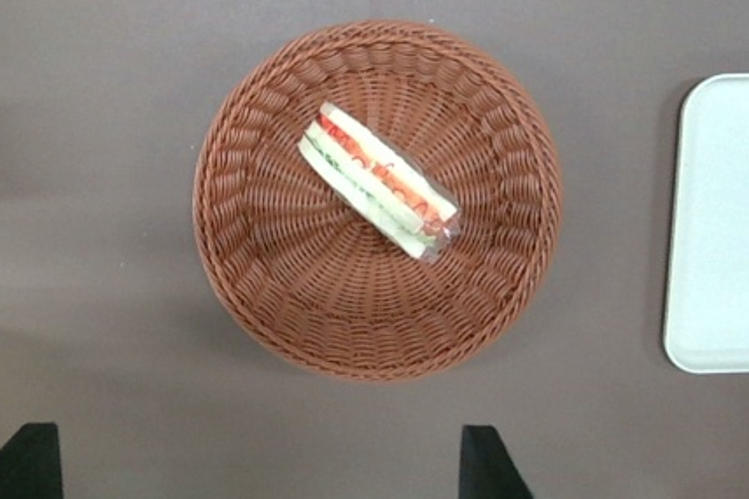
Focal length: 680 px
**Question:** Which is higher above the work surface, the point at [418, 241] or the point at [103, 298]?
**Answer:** point at [418, 241]

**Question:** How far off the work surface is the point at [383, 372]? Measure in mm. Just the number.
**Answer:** 52

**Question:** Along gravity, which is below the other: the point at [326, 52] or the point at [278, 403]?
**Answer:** point at [278, 403]

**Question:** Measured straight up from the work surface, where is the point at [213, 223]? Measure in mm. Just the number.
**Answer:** 47

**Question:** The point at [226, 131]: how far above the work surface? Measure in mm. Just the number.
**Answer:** 54

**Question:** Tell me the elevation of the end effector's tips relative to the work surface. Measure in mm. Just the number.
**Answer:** 438

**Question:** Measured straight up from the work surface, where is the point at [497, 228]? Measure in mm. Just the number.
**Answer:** 16

